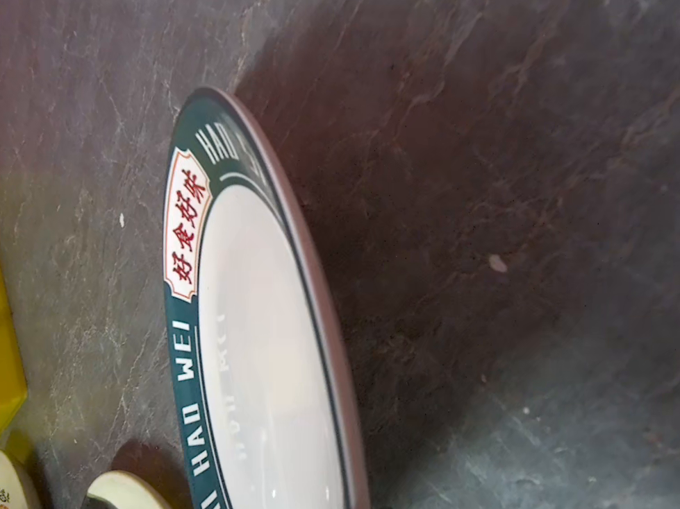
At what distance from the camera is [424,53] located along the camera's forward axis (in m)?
0.150

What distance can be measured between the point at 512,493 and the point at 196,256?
144mm

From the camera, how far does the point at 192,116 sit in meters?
0.163

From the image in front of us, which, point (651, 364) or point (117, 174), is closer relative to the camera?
point (651, 364)

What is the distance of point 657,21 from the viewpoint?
4.31 inches

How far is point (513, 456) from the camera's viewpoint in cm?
13.2

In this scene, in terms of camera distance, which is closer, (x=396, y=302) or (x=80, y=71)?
(x=396, y=302)

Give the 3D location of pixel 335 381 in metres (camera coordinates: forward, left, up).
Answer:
(0.080, 0.001, -0.021)

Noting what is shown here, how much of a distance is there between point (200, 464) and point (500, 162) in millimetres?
178

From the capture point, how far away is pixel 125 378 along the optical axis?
29.0 centimetres

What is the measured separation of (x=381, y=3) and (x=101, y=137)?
21.6cm

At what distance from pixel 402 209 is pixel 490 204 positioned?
0.099ft

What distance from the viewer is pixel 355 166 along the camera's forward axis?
0.169 m

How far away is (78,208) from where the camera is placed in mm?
329

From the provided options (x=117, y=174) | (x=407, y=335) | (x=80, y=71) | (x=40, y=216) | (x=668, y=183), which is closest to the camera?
(x=668, y=183)

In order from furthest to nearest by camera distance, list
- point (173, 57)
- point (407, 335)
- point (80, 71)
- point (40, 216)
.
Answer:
point (40, 216) → point (80, 71) → point (173, 57) → point (407, 335)

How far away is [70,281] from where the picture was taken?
34.2 centimetres

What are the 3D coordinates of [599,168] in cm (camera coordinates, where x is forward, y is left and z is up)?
(11.8, -6.6, 2.0)

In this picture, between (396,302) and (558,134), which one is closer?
(558,134)

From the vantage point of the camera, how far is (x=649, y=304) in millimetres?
110

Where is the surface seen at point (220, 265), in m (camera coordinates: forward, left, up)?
(0.186, 0.047, -0.004)

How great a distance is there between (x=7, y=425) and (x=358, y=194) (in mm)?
462

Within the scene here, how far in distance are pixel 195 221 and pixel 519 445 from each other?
5.57 inches
